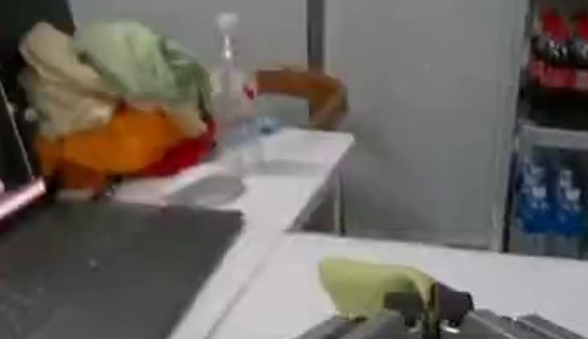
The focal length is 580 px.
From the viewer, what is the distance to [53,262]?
2.094ft

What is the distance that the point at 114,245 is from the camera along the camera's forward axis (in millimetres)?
665

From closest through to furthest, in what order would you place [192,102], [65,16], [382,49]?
[192,102]
[65,16]
[382,49]

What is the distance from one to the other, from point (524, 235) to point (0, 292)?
113.3 cm

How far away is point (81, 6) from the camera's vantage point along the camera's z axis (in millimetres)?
2204

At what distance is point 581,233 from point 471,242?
2.450ft

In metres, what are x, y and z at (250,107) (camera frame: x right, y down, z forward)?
(-0.059, -0.090, 0.858)

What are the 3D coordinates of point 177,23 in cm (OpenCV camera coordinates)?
(-39.5, -51.1, 210.0)

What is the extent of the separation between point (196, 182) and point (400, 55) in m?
1.25

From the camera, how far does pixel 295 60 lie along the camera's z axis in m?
2.00

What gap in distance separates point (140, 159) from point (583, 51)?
946mm

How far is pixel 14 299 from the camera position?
1.887 feet

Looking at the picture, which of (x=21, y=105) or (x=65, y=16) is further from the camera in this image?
(x=65, y=16)

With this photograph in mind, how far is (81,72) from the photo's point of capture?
850 mm

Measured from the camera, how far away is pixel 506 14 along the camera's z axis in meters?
1.71

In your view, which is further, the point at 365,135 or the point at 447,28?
the point at 365,135

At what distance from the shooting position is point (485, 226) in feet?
6.52

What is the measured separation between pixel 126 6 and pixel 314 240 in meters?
1.71

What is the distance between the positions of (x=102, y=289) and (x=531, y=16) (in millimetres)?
977

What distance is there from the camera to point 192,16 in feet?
6.79

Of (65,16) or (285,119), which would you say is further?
(285,119)

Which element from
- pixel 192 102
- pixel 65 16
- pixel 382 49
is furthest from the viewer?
pixel 382 49

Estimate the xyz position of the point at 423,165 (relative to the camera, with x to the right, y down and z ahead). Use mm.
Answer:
(456, -15, 1978)
